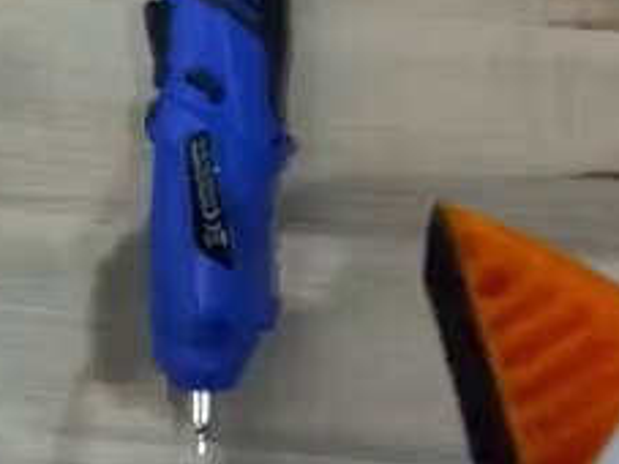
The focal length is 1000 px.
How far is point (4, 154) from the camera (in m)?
0.416
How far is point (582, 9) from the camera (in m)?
0.409
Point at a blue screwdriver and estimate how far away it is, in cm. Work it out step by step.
Position in the image: (219, 15)
Edge pixels: (154, 158), (288, 156)
Size in pixels = sqrt((288 - 154)^2 + (158 - 156)^2) = 134 px
Physical size ≈ 5.1 cm
Distance = focal length * physical size / size in pixels = 1000 * 5.1 / 134 = 38.1 cm
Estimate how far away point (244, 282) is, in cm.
36.7
